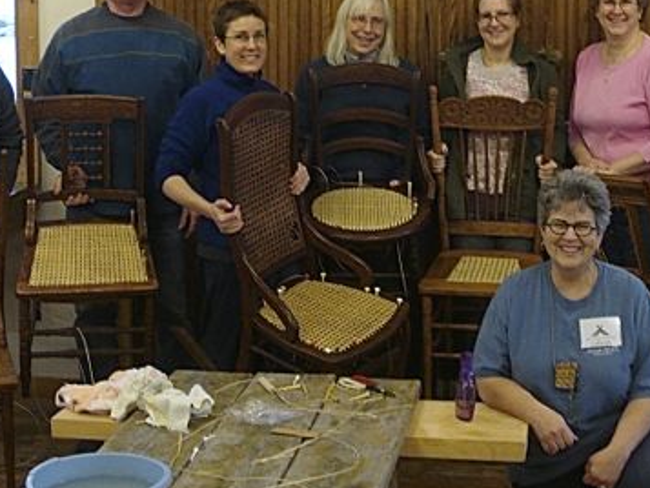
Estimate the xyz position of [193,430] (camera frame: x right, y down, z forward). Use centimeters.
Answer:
(-27, 39, 263)

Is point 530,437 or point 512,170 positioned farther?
point 512,170

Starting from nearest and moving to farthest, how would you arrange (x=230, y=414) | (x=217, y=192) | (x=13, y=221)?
(x=230, y=414) < (x=217, y=192) < (x=13, y=221)

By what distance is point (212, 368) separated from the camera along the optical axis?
4.03 m

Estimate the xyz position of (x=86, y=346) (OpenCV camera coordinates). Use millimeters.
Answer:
(-807, 348, 4327)

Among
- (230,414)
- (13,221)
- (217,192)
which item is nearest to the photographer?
(230,414)

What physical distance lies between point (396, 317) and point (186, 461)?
1280mm

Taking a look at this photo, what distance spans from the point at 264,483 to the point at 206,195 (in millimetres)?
1577

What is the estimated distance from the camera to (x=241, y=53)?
3744mm

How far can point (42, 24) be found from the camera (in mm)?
4640

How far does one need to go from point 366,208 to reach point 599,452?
147 cm

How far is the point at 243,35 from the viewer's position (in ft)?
12.3

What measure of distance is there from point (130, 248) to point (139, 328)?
0.25m

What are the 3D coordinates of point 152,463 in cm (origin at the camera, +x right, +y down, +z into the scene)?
(-31, 39, 226)

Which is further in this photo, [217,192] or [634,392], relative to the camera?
[217,192]

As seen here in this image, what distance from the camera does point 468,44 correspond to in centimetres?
420

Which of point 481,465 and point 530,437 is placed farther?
point 481,465

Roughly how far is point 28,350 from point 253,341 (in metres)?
0.73

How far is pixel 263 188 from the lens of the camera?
3.66m

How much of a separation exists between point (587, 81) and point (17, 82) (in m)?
2.11

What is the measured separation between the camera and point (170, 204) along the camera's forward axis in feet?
13.7

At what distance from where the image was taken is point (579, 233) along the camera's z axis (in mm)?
2735

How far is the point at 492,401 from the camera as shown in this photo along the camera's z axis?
9.36 feet
